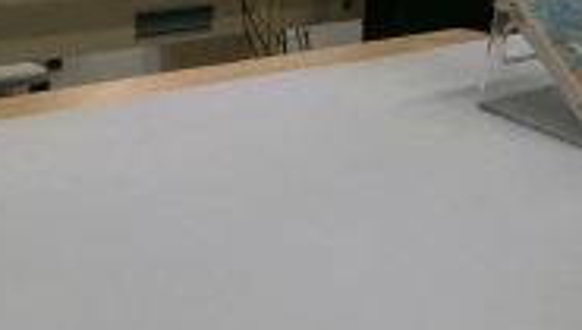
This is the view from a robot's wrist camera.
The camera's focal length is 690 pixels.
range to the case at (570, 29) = 19 in.
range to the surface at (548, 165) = 17 in.
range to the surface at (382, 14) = 64 in.
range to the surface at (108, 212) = 13 in.
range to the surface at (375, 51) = 25 in.
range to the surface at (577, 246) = 13 in.
